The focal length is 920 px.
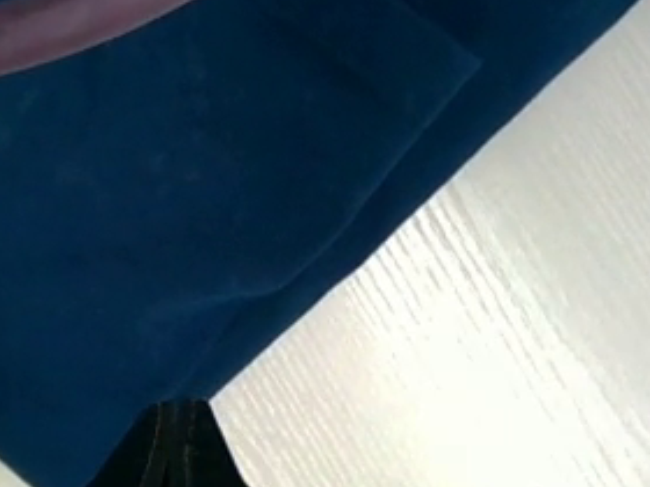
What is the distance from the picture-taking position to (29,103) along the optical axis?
0.279 m

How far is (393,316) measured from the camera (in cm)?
31.2

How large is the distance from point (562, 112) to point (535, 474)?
12.3cm

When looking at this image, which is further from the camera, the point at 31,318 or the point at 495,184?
the point at 495,184

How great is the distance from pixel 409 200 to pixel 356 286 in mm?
35

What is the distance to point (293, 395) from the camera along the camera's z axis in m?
0.306

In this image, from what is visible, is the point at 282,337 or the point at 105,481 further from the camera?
the point at 282,337

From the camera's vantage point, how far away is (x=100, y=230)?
0.278 m

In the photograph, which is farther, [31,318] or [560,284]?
[560,284]

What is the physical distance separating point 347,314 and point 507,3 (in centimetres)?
10.9

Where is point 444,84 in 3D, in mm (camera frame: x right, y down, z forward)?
(33, -45, 273)

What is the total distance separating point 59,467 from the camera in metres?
0.275

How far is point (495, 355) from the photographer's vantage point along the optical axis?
317mm

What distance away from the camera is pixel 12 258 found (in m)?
0.276

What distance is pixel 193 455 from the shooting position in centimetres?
11.6

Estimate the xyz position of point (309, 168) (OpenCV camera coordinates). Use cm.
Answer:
(-0.5, -2.2, 28.2)

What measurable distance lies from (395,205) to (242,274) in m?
0.053

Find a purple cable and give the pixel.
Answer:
[47, 5]
